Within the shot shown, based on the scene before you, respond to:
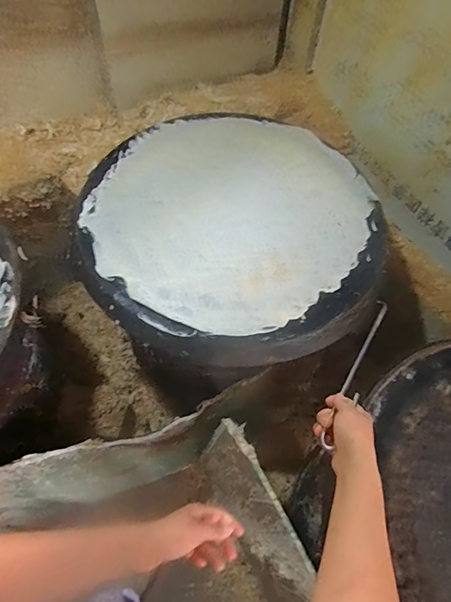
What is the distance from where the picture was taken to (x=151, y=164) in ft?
2.603

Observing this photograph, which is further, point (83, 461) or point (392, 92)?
point (392, 92)

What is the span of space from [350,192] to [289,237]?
19.4 cm

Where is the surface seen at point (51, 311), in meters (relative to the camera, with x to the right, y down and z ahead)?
(-0.582, 0.036, 1.270)

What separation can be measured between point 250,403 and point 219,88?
89.5 centimetres

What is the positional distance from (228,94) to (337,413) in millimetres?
947

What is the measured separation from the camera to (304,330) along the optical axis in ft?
2.102

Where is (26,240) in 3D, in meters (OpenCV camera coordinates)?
(-0.552, -0.168, 1.050)

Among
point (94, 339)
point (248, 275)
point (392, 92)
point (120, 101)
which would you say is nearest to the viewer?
point (248, 275)

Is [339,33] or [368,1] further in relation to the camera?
[339,33]

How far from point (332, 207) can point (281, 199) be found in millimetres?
109

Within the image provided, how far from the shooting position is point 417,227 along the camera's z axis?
1009mm

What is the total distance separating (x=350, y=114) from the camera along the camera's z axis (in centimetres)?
104.3

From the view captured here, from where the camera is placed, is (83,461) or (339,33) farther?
(339,33)

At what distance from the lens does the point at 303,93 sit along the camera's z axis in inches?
41.95

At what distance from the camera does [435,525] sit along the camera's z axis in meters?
0.500

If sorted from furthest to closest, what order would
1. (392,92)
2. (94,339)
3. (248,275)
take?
(94,339)
(392,92)
(248,275)

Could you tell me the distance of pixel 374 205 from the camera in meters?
0.796

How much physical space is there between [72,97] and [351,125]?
757 millimetres

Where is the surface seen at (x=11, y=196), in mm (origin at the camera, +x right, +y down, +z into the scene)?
(-525, -258, 933)

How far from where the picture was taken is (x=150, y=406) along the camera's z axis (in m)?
1.042

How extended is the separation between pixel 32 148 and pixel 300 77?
757 millimetres

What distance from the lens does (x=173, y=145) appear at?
82.8 centimetres
